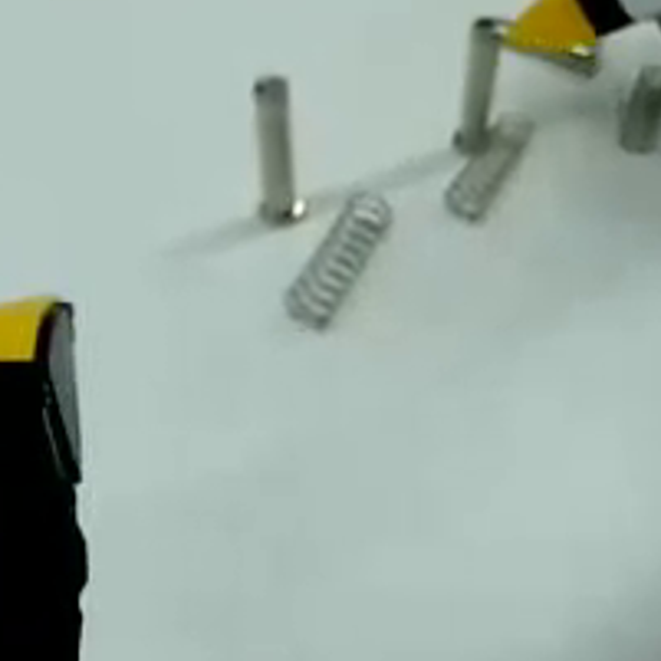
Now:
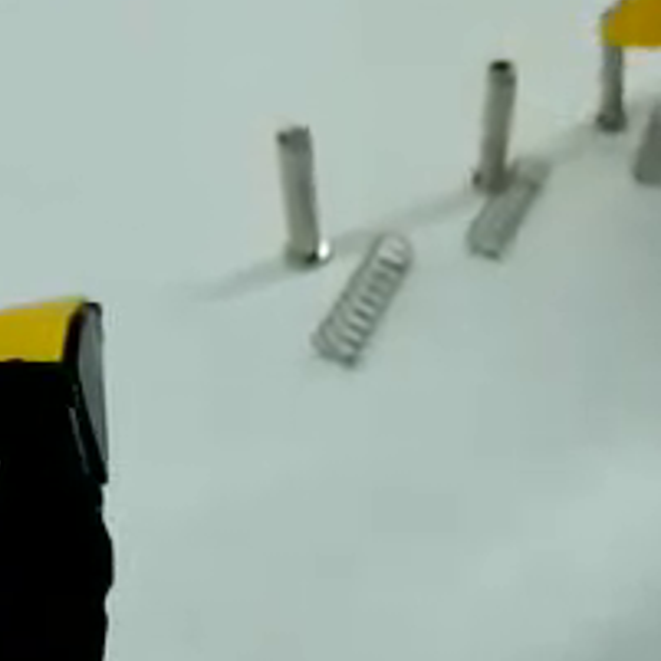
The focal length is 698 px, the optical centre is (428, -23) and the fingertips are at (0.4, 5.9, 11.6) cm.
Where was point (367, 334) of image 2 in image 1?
[342, 295]
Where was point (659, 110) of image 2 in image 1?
[646, 73]
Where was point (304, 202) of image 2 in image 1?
[279, 156]
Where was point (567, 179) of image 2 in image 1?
[551, 141]
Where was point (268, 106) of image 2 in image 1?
[244, 58]
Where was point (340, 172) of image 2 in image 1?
[316, 126]
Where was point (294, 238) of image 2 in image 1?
[268, 195]
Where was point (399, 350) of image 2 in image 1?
[376, 314]
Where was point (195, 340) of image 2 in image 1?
[168, 302]
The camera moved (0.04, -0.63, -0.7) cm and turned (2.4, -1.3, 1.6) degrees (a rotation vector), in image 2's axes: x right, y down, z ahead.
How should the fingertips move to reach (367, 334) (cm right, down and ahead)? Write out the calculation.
Same point in image 1: (342, 295)
Lens distortion: too large to triangulate
Depth ≈ 21.2 cm
Right of the camera ≈ -2.0 cm
Down from the camera ≈ 12.0 cm
Offset = (right, down, depth) - fingertips = (-2.0, 12.0, 21.2) - (0.4, 5.9, 11.6) = (-2.4, 6.1, 9.6) cm
Between the fingers? no
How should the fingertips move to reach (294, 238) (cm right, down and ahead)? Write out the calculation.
Same point in image 1: (268, 195)
Lens distortion: too large to triangulate
Depth ≈ 23.5 cm
Right of the camera ≈ -4.8 cm
Down from the camera ≈ 9.4 cm
Offset = (right, down, depth) - fingertips = (-4.8, 9.4, 23.5) - (0.4, 5.9, 11.6) = (-5.2, 3.5, 11.9) cm
Between the fingers? no
